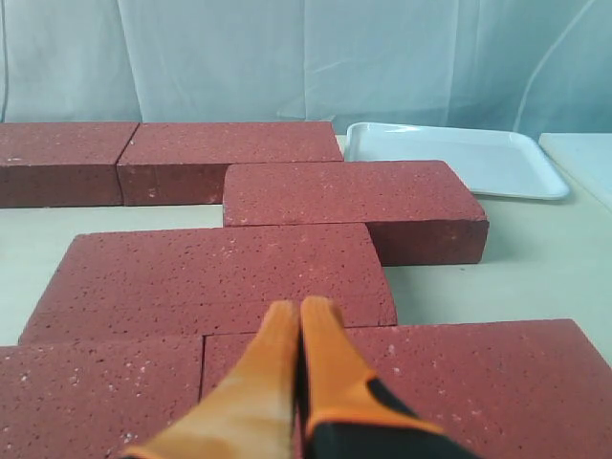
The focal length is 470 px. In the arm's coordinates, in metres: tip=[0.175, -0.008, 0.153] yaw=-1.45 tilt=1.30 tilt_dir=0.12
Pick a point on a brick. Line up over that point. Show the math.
Brick: pixel (55, 164)
Where the gripper would land: below the image
Error right in the image: about -0.249 m
Error up in the image: about 0.342 m
Image right, in the arm's axes = (cos(yaw), sin(yaw)) = (cos(-1.45), sin(-1.45)) = (0.121, -0.993)
Image up, in the arm's axes = (-sin(yaw), cos(yaw)) = (0.993, 0.121)
Move = error right * image right + error up * image up = -0.249 * (0.121, -0.993) + 0.342 * (0.993, 0.121) = (0.309, 0.289) m
New position = tip + move = (0.175, -0.008) + (0.309, 0.289) = (0.484, 0.281) m
Distance to move = sqrt(0.309^2 + 0.289^2) = 0.423 m
Lined up before moving (within 0.02 m)? 0.423 >= 0.02, so no
